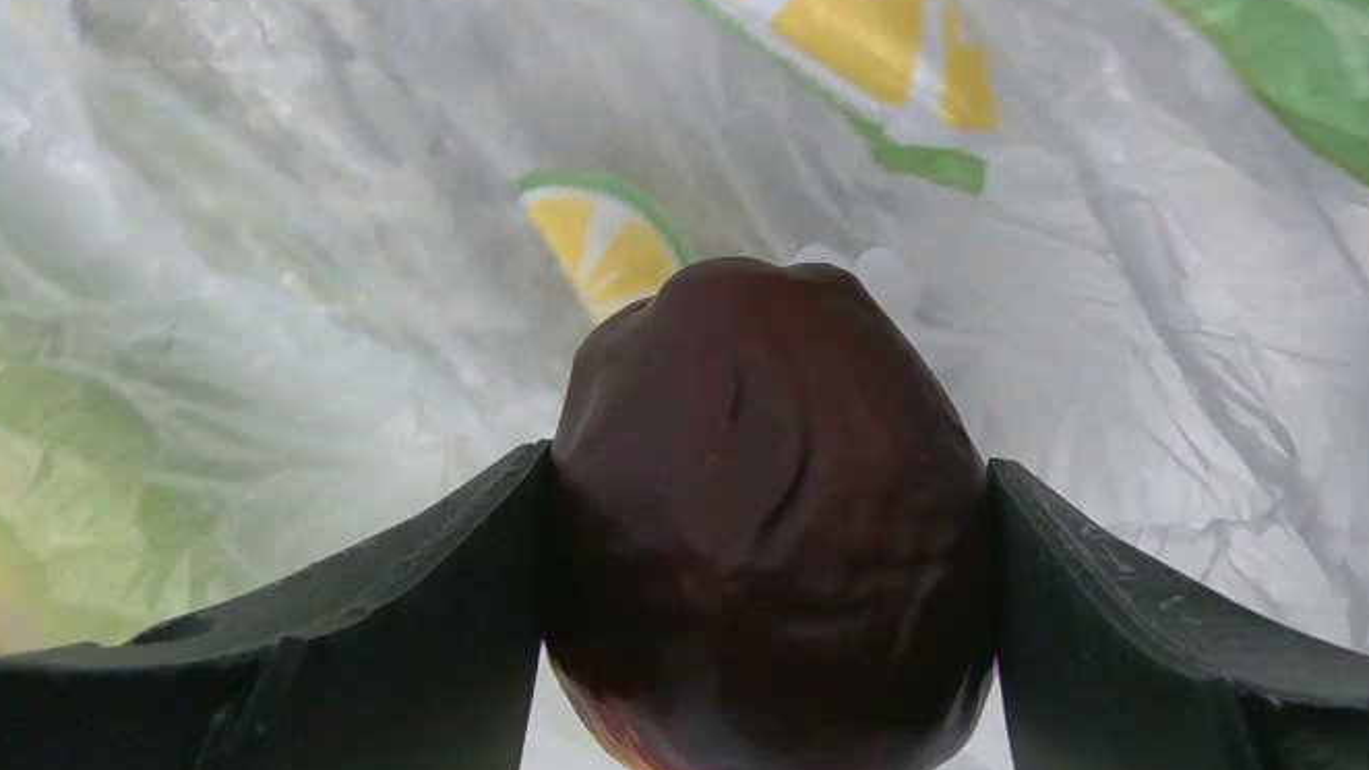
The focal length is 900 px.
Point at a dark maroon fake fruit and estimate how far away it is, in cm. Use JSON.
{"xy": [768, 553], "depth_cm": 11.4}
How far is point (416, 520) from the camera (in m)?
0.108
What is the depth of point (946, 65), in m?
0.217
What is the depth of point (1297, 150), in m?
0.215
